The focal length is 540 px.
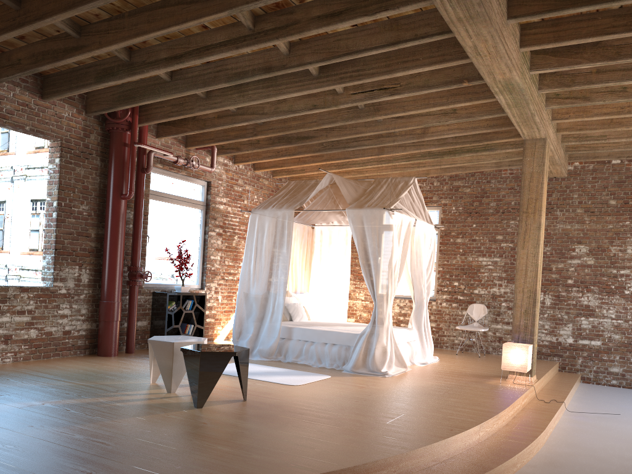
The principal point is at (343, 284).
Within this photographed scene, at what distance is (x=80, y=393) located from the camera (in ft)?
16.3

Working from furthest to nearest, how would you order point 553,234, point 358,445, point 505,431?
point 553,234 > point 505,431 > point 358,445

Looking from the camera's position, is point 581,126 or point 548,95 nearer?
point 548,95

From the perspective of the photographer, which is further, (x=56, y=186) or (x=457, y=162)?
(x=457, y=162)

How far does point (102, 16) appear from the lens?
5.01m

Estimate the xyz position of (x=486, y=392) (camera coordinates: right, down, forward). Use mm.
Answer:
(1611, 1217, 6092)

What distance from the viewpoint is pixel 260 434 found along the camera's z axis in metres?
3.98

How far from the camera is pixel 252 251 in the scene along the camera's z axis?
7.83 m

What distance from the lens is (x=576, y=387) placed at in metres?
8.37

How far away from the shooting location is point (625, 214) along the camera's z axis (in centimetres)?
881

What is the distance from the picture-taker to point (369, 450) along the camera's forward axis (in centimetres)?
376

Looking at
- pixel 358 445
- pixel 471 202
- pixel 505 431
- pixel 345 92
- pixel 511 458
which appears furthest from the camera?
pixel 471 202

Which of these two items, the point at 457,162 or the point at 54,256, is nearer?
the point at 54,256

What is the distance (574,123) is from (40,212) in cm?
2306

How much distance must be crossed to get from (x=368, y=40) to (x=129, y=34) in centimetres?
216

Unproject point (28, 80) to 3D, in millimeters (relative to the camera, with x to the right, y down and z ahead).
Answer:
(-3628, -2342, 6265)

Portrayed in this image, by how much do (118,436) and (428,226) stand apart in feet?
18.3

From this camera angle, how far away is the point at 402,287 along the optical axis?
10.7 metres

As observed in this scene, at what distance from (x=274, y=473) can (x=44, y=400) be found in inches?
101

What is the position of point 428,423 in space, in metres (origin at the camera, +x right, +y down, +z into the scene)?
(0.72, 1.17, 4.60)

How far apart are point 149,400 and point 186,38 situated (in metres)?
3.50

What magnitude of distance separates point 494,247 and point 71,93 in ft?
22.9

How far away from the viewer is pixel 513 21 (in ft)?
14.8
